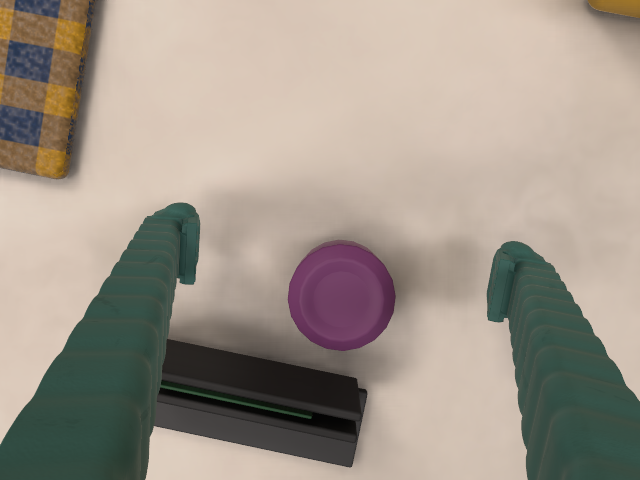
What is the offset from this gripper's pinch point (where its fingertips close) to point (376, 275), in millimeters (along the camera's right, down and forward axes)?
(20, 12, -21)

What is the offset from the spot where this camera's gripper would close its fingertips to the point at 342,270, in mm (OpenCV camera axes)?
(-1, 9, -18)

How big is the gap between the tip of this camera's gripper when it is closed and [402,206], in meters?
0.065

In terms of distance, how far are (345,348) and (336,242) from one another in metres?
0.071

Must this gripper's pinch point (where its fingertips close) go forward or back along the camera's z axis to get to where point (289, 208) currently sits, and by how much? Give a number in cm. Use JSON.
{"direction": "forward", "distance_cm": 3.3}

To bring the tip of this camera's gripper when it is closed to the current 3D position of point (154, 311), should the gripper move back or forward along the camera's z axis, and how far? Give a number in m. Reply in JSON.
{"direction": "back", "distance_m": 0.164}

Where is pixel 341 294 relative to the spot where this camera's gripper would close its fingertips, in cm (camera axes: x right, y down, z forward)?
(-0.2, 2.4, -1.7)

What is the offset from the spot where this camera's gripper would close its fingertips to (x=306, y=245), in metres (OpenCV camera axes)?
(-0.026, -0.007, 0.034)

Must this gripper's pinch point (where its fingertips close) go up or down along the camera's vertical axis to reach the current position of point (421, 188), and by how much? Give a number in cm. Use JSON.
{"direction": "up", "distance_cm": 4.9}

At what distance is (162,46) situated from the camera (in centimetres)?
33.1

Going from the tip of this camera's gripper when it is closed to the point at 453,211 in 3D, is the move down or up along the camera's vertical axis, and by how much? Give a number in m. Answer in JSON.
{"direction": "up", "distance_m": 0.032}

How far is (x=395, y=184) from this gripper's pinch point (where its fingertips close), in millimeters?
71

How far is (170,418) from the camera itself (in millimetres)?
341

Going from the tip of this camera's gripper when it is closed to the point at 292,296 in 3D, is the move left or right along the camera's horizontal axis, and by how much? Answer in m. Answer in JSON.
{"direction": "left", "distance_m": 0.033}

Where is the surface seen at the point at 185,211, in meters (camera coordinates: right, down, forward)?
(-0.084, -0.018, 0.281)

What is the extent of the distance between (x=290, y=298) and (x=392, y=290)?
0.065 m

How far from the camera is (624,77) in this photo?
0.321 metres

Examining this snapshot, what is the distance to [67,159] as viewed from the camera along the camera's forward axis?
0.329m

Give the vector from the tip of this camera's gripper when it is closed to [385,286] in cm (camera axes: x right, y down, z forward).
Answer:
(2.6, 1.9, -1.9)

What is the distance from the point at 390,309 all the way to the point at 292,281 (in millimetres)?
65
